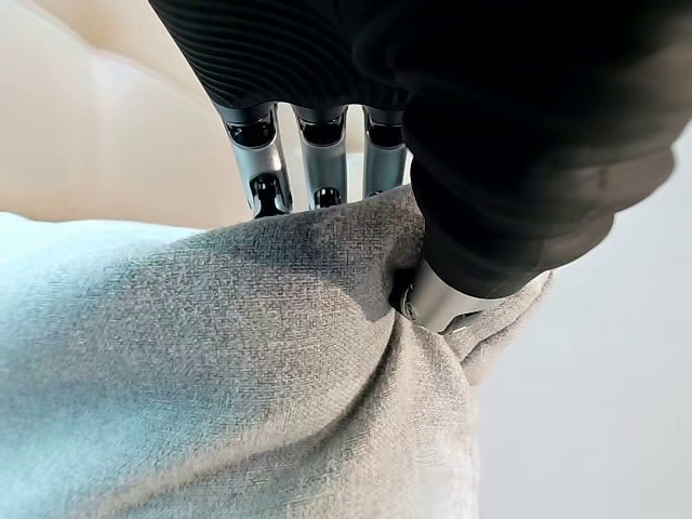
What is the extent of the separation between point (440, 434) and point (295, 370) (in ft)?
0.185

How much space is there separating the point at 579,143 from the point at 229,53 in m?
0.069

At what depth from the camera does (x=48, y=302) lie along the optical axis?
0.082 m

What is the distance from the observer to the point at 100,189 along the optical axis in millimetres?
346

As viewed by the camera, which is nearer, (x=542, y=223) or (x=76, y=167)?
(x=542, y=223)

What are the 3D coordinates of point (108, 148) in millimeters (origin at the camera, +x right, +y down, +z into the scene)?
(-254, -134, 350)

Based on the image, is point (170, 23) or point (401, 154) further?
point (401, 154)

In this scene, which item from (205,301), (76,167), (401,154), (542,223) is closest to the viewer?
(542,223)

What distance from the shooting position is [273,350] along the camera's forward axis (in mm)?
77

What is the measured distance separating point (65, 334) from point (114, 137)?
1.196 ft

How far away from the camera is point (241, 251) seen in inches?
3.02

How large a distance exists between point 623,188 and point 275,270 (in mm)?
64

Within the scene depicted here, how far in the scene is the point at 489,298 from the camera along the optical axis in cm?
7.6

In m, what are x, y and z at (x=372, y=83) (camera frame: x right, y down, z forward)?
(0.004, -0.045, 0.079)

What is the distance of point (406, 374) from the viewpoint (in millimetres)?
98

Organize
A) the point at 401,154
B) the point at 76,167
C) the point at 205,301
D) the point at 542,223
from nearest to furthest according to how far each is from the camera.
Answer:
1. the point at 542,223
2. the point at 205,301
3. the point at 401,154
4. the point at 76,167

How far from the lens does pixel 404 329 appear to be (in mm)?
98

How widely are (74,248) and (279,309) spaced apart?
0.176 feet

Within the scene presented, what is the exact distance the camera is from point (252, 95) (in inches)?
3.46

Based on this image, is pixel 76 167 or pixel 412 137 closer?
pixel 412 137

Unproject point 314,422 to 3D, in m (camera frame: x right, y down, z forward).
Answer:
(-0.010, 0.035, 0.083)

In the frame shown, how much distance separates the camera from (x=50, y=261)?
0.083 metres

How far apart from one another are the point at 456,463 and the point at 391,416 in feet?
0.115
